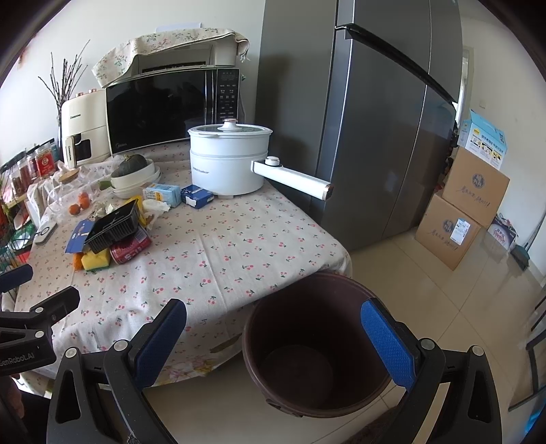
(1) dist the red crushed can at (131, 249) to the dark brown bin at (317, 345) in cm?
Solution: 50.0
(2) Which of these two is further from the camera: the red crushed can at (131, 249), the grey fridge at (375, 119)?
Solution: grey fridge
(3) Identify the one closer to the camera: the dark brown bin at (317, 345) or the black food tray at (114, 226).
Solution: black food tray
(4) Which one is farther, camera-wise: the spot at pixel (433, 231) or the spot at pixel (137, 117)?
Solution: spot at pixel (433, 231)
